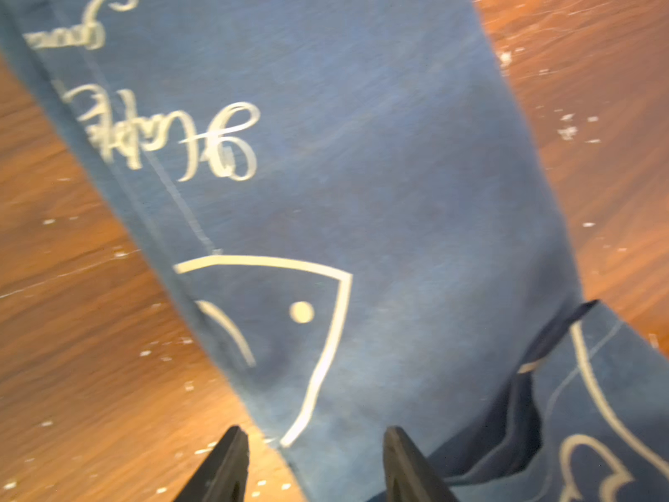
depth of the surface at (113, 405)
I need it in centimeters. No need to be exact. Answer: 13 cm.
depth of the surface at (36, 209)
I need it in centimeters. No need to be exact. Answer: 12 cm.
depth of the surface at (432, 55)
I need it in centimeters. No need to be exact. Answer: 18 cm.
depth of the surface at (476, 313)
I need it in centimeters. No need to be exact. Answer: 19 cm.
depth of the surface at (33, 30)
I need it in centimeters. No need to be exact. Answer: 12 cm.
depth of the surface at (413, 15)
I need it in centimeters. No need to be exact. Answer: 17 cm.
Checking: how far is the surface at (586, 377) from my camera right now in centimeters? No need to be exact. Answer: 20 cm.
